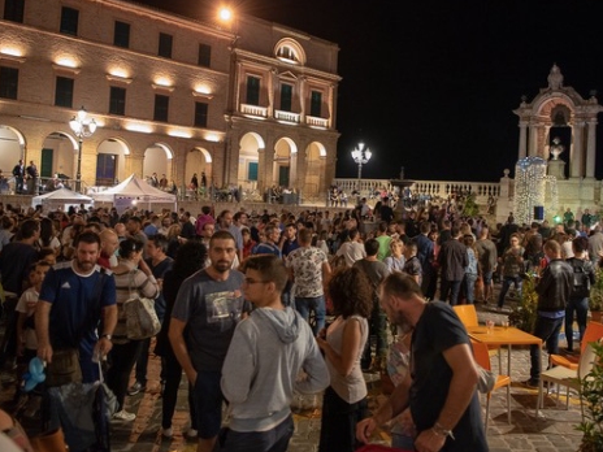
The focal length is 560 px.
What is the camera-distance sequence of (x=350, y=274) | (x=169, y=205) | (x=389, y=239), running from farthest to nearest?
1. (x=169, y=205)
2. (x=389, y=239)
3. (x=350, y=274)

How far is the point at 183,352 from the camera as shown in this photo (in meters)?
3.87

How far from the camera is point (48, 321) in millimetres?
4167

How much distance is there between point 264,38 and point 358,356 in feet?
116

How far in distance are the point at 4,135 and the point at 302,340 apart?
33.0 meters

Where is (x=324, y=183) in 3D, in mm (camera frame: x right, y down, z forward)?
(1635, -3009, 39756)

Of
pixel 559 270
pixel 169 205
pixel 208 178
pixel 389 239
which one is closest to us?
pixel 559 270

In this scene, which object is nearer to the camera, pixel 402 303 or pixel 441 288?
pixel 402 303

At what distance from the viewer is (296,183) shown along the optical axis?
38832 mm

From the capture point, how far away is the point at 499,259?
51.2ft

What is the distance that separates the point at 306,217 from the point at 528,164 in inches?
479

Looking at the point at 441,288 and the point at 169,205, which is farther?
the point at 169,205

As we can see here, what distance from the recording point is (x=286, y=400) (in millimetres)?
2971

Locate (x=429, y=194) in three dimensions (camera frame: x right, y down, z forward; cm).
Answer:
(669, -166, 2883)

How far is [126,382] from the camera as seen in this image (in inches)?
218

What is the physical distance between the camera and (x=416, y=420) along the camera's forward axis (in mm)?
2918

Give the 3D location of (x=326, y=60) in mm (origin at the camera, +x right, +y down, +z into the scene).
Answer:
(1837, -11916, 40130)

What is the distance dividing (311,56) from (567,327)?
3402cm

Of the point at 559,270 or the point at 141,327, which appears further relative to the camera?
the point at 559,270

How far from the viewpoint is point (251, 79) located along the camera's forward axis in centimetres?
3637

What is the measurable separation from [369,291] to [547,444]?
2631mm

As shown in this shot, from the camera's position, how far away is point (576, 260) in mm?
7783

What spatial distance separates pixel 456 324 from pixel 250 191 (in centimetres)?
3334
